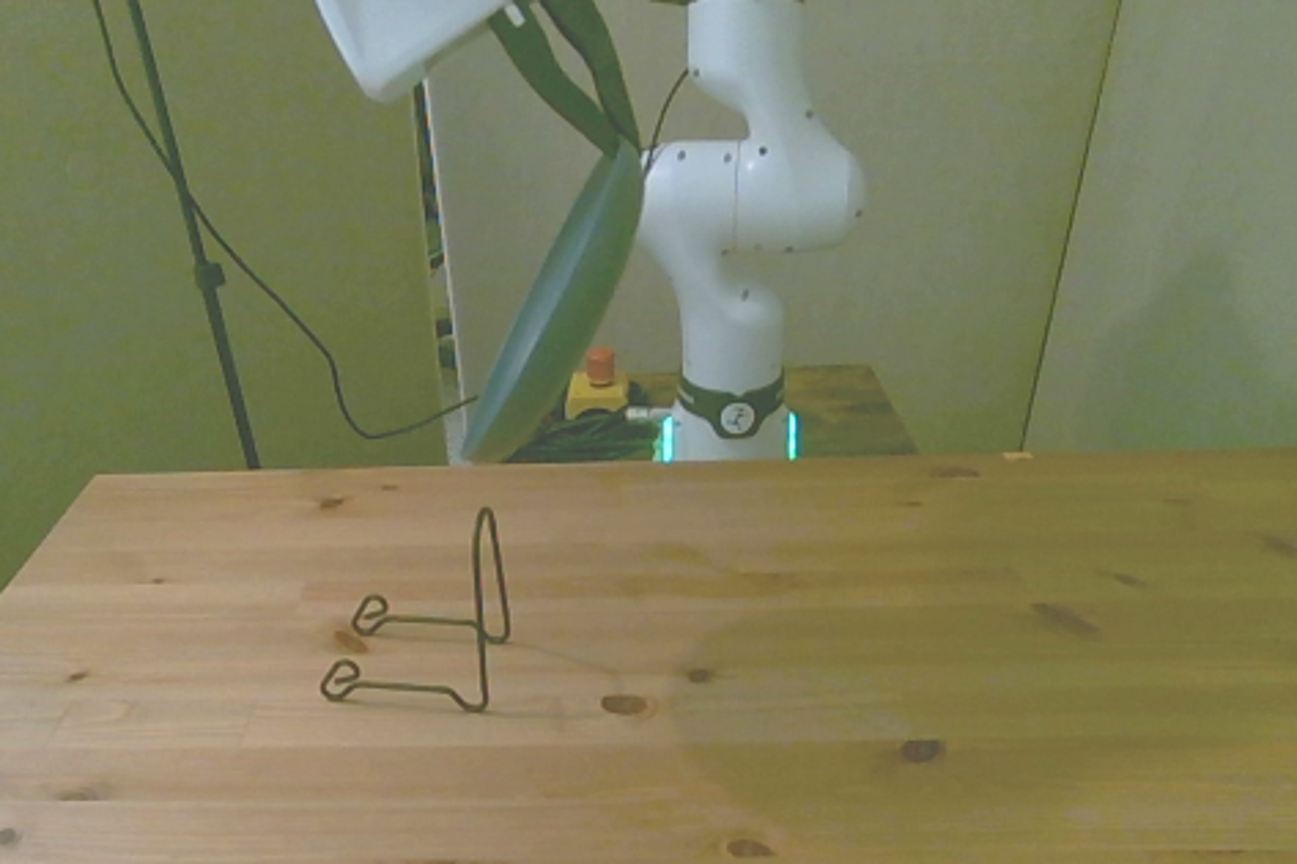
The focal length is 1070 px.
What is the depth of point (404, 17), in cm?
53.8
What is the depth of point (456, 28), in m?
0.568
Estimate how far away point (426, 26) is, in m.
0.540
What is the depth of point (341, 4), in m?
0.536
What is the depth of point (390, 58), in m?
0.546
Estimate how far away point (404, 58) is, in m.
0.556
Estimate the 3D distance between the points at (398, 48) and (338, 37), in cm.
3.0
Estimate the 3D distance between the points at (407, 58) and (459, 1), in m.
0.041
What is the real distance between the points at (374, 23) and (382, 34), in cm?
0.7
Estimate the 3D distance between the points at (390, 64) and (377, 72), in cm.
0.8
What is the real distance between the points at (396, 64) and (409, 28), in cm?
2.2
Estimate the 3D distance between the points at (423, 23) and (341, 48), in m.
0.043
